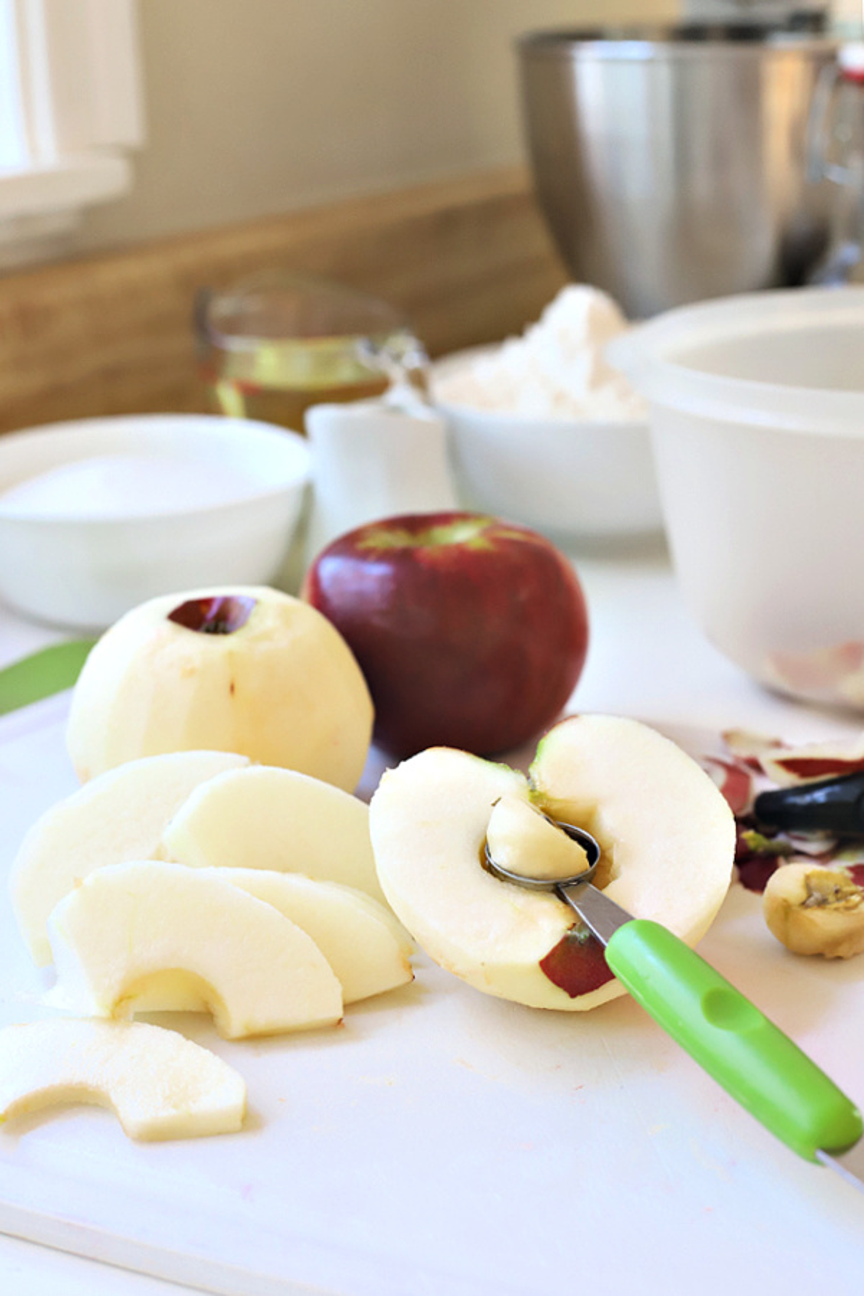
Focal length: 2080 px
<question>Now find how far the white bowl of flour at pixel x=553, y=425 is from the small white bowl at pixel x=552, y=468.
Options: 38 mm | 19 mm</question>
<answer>19 mm</answer>
